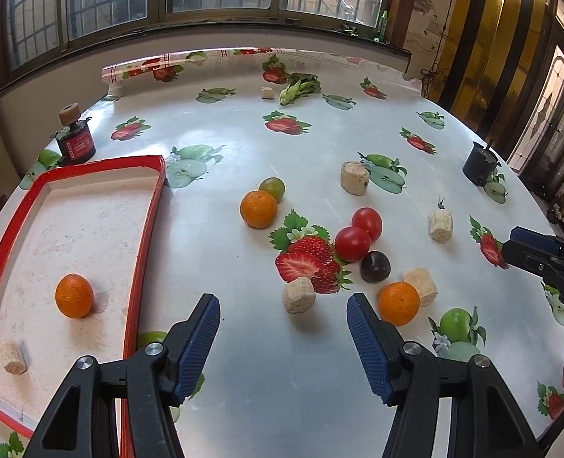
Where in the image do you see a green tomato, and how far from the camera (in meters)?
(272, 188), 0.254 meters

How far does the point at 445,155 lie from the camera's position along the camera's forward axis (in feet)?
1.372

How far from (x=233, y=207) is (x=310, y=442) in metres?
0.224

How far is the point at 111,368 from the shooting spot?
0.063m

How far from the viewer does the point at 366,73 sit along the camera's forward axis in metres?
0.580

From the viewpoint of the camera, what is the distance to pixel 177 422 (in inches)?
4.91

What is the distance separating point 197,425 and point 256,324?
9.0 cm

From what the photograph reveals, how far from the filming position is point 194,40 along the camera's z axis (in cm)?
95.9

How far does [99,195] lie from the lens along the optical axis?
248mm

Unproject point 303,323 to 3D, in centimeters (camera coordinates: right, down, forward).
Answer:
(1.7, 7.3, 18.7)

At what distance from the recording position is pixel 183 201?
10.15 inches

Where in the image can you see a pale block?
(420, 285)

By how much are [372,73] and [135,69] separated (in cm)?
59.9

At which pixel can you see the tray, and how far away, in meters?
(88, 229), 0.214 meters

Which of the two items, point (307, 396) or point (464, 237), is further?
point (464, 237)

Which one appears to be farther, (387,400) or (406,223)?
(406,223)

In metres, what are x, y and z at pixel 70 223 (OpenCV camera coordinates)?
(-0.240, -0.008, 0.216)

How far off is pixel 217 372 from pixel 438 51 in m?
1.741

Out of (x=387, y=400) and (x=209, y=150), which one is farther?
(x=209, y=150)

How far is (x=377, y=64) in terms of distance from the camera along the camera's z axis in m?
0.564
